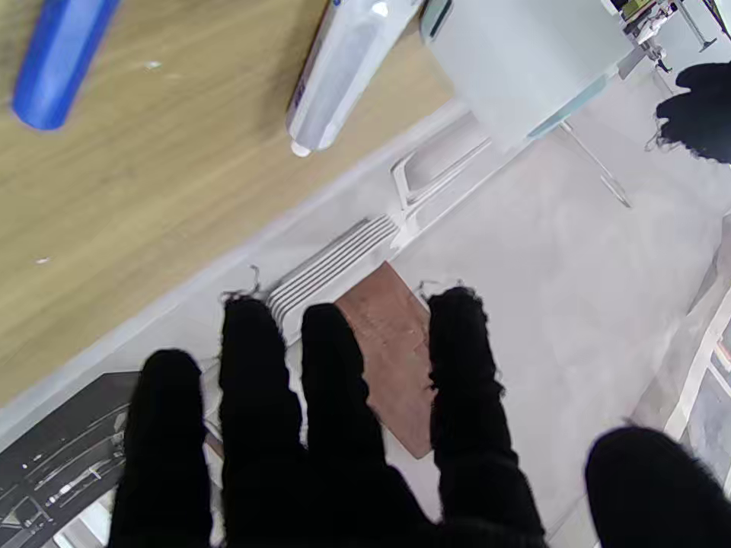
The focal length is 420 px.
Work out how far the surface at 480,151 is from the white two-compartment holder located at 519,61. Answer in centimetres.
Roughly 44.7 centimetres
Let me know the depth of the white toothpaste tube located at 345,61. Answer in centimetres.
Roughly 22.8 centimetres
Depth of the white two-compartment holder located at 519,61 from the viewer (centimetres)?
Roughly 25.5 centimetres
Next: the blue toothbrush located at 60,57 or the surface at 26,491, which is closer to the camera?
The blue toothbrush located at 60,57
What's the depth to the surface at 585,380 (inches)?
Roughly 28.2 inches
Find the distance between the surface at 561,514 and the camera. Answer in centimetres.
Roughly 64.6 centimetres
